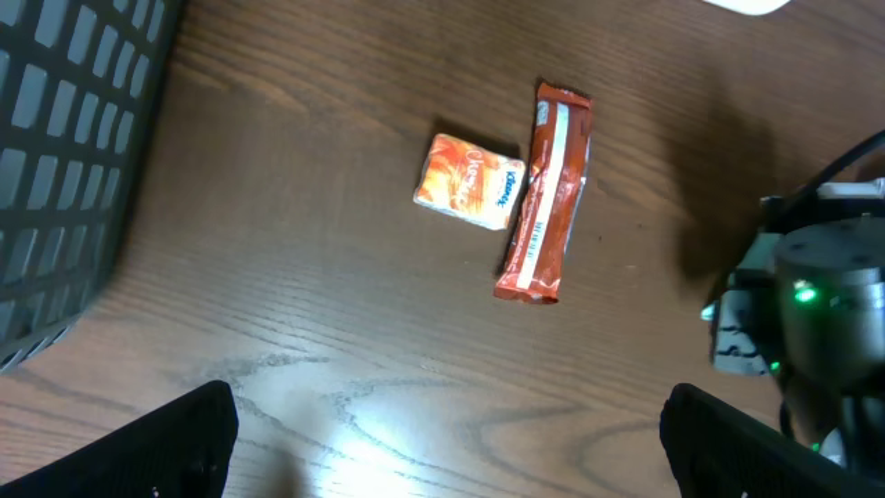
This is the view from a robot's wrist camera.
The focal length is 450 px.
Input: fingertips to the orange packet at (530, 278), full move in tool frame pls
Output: right by 6.5 cm, down by 10.1 cm, forward by 23.3 cm
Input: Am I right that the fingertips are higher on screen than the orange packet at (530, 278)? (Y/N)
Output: N
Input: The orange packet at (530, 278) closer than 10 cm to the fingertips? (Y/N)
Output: N
